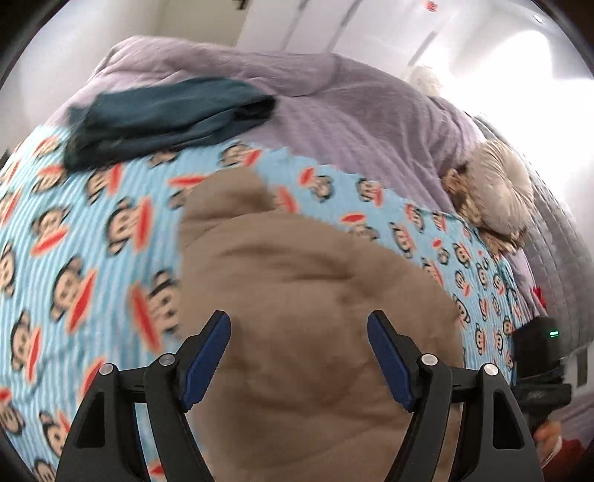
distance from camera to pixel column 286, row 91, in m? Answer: 0.586
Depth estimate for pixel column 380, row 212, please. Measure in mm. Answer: 460
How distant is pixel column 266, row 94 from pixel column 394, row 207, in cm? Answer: 39.2
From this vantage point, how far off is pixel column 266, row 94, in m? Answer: 0.409
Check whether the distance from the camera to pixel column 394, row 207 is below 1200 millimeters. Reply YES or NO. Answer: YES.
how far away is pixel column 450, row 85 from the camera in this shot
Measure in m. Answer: 1.276
